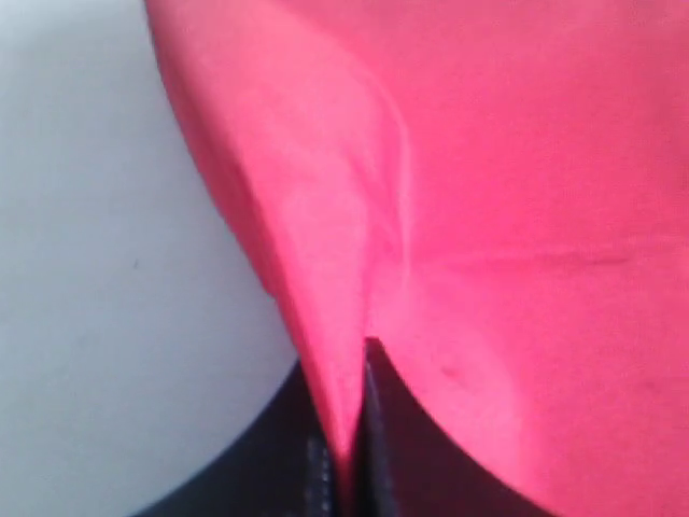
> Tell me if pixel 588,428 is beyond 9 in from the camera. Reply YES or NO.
NO
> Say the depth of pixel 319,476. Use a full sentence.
Pixel 319,476 lies at roughly 2.6 in from the camera.
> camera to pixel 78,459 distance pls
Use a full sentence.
Pixel 78,459 appears at a camera distance of 7.1 in.
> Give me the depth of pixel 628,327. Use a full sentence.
Pixel 628,327 is at a depth of 7.3 in.
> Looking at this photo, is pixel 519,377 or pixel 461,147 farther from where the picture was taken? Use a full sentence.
Comparing how far pixel 519,377 and pixel 461,147 are from the camera, the farther is pixel 461,147.
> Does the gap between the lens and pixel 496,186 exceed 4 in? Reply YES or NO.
YES
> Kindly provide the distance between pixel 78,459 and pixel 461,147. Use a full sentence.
Pixel 78,459 and pixel 461,147 are 7.0 in apart.
